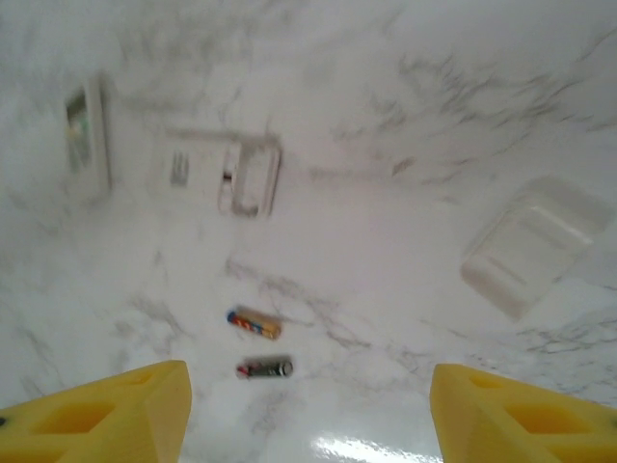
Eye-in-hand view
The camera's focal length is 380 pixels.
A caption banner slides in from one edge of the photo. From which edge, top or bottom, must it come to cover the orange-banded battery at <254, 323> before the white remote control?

bottom

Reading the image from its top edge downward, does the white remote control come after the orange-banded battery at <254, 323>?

no

